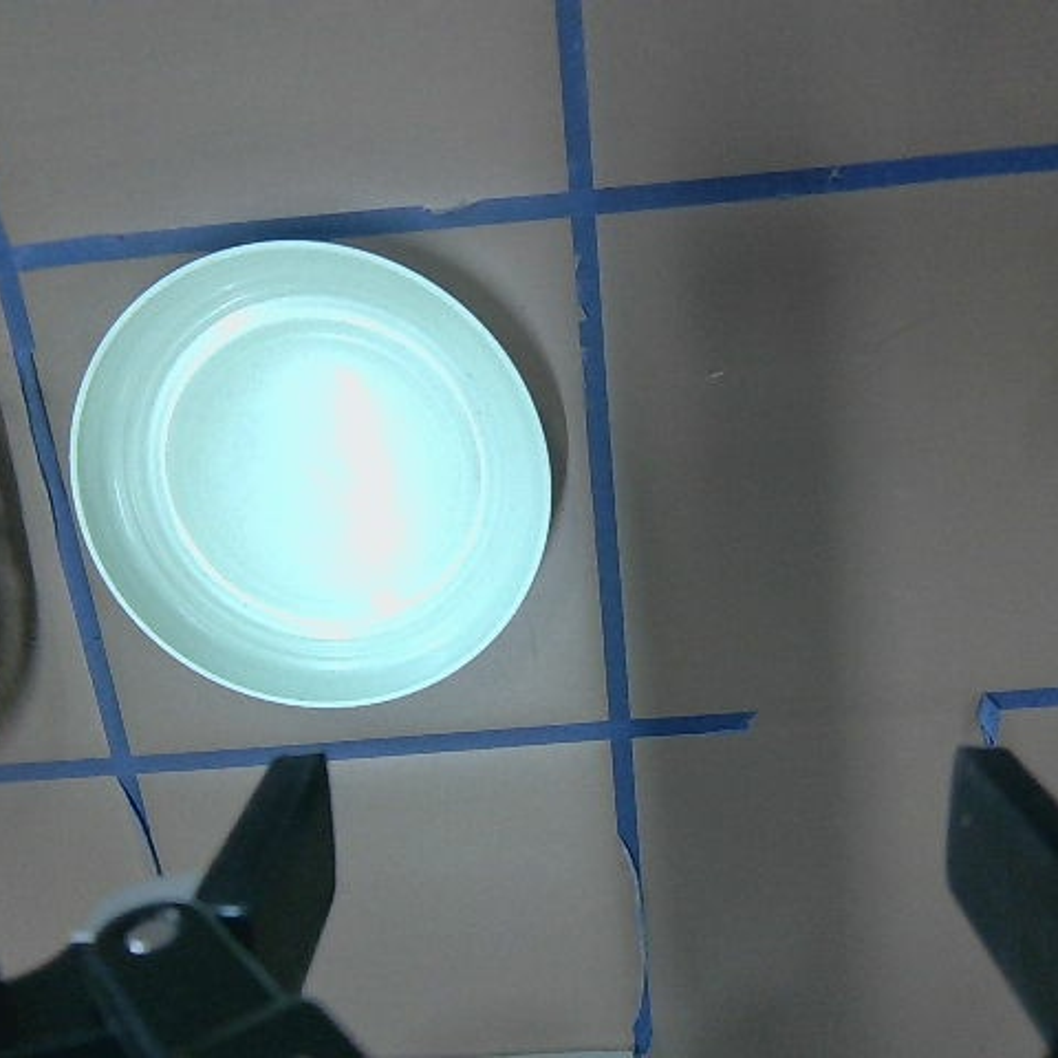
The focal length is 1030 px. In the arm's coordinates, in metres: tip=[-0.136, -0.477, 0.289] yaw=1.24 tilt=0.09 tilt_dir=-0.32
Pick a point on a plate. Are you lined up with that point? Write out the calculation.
Plate: at (314, 474)
Going straight down, the gripper lands at: (605, 419)
Error right in the image: about -0.125 m
Error up in the image: about -0.021 m
Image right, in the arm's axes = (cos(yaw), sin(yaw)) = (cos(1.24), sin(1.24)) = (0.325, 0.946)
Image up, in the arm's axes = (-sin(yaw), cos(yaw)) = (-0.946, 0.325)
Move = error right * image right + error up * image up = -0.125 * (0.325, 0.946) + (-0.021) * (-0.946, 0.325) = (-0.021, -0.125) m
New position = tip + move = (-0.136, -0.477) + (-0.021, -0.125) = (-0.157, -0.602) m
Length of the move = sqrt((-0.021)^2 + (-0.125)^2) = 0.127 m
Lined up (within 0.02 m)? 0.127 >= 0.02, so no
